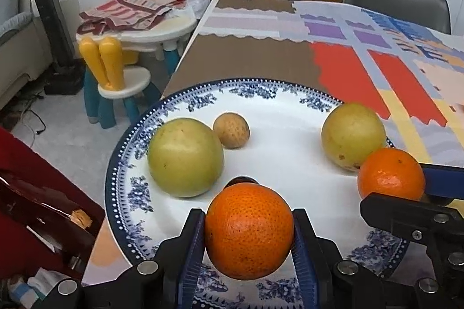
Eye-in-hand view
> What distance separates the blue-and-white plate near 284,155 from the large yellow-green fruit near 186,162? Tell me briefly.
Approximately 0.082 metres.
> gripper aperture needed for the large yellow-green fruit near 186,162? Tell me briefly.
Around 0.046 metres, I'd say.
> Tell me which of the blue-and-white plate and the large yellow-green fruit near 186,162 is more distant from the lens. Tell me briefly.
That would be the blue-and-white plate.
